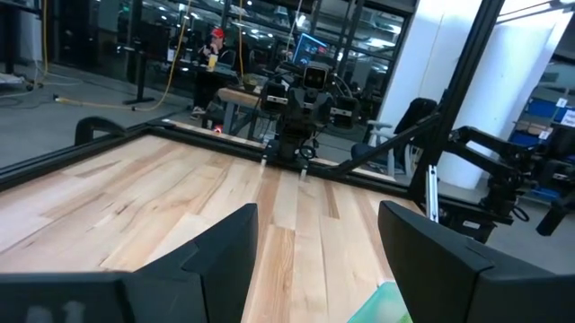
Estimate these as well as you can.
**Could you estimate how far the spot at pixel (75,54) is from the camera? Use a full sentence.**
From where the picture was taken, the spot at pixel (75,54) is about 386 centimetres away.

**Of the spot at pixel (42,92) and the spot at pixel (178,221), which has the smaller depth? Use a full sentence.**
Of the spot at pixel (178,221) and the spot at pixel (42,92), the one nearer the lens is the spot at pixel (178,221).

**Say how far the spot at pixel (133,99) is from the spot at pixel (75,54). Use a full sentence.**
The vector from the spot at pixel (133,99) to the spot at pixel (75,54) has a length of 103 centimetres.

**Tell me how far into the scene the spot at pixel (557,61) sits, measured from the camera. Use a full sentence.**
In camera coordinates, the spot at pixel (557,61) has a depth of 317 centimetres.

